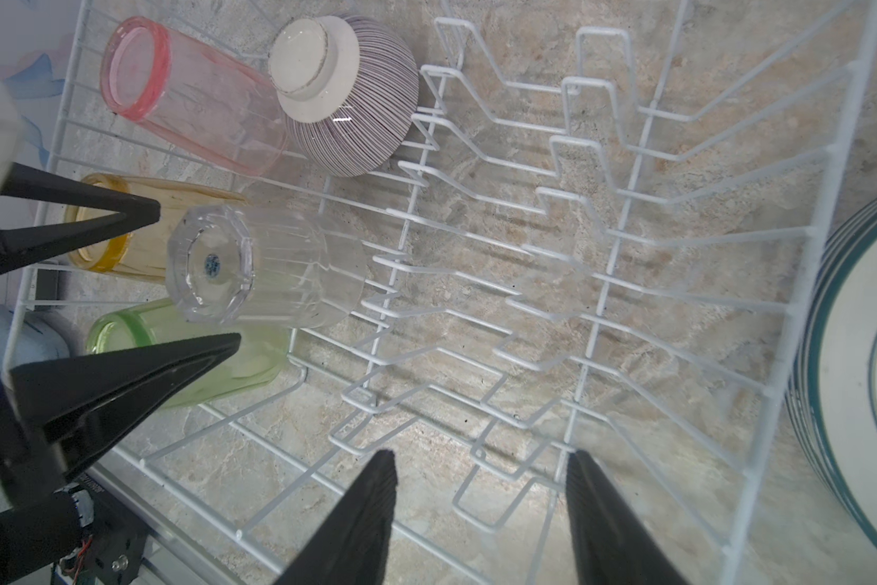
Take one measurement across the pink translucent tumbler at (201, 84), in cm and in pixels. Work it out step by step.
True size ~ 7.0 cm
Opposite edges: (172, 142), (218, 51)
Size in the image = sqrt((218 - 172)**2 + (142 - 51)**2) = 102 px
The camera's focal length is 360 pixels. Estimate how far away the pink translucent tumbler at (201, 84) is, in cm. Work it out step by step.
Distance = focal length * true size / size in the image = 360 * 7.0 / 102 = 24.7 cm
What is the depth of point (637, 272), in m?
0.234
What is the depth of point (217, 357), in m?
0.181
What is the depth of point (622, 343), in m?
0.235
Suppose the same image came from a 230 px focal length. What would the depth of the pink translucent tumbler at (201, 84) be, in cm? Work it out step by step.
Distance = focal length * true size / size in the image = 230 * 7.0 / 102 = 15.8 cm
